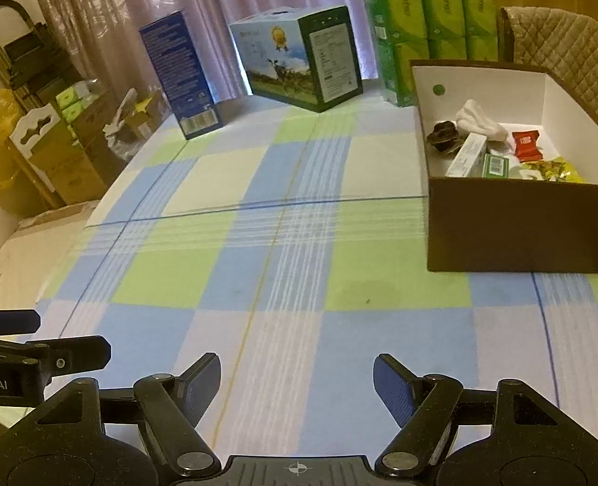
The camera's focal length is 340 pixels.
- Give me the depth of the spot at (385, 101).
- About 66cm
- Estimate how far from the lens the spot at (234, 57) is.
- About 153cm
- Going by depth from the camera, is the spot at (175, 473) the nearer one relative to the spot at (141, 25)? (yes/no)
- Yes
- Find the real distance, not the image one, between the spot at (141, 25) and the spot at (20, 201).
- About 107cm
